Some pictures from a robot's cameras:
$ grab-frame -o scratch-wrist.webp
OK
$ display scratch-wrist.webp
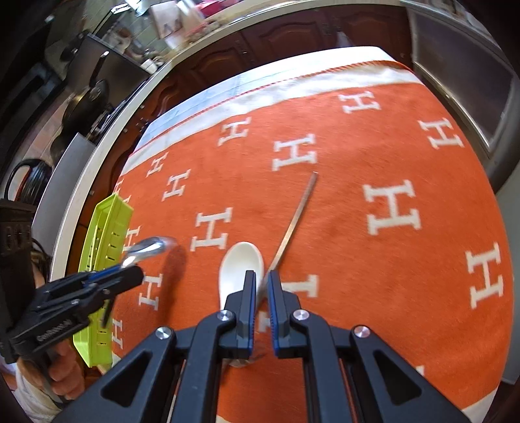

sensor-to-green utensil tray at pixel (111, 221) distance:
0.257 metres
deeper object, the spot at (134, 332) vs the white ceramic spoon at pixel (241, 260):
the spot at (134, 332)
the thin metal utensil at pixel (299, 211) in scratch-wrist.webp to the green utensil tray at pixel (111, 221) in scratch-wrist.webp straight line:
0.290 metres
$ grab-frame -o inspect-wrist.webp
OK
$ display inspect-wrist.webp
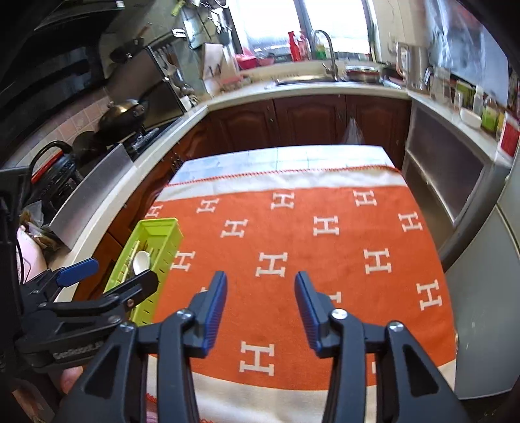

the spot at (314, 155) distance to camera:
0.517 metres
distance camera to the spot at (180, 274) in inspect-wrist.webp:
0.340 metres
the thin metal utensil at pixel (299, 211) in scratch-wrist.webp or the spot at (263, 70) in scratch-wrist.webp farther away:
the spot at (263, 70) in scratch-wrist.webp
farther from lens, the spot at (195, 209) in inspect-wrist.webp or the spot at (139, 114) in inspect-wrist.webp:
the spot at (139, 114) in inspect-wrist.webp
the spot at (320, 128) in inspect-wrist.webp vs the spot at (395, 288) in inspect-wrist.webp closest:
the spot at (395, 288) in inspect-wrist.webp
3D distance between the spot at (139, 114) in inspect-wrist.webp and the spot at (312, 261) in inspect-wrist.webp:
0.831 metres
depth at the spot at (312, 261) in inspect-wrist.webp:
0.305 metres
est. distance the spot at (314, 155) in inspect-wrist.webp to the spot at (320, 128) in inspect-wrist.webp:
0.538 metres
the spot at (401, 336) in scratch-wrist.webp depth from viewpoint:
0.096 metres
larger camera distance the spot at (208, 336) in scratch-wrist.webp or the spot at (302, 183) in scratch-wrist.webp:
the spot at (302, 183) in scratch-wrist.webp
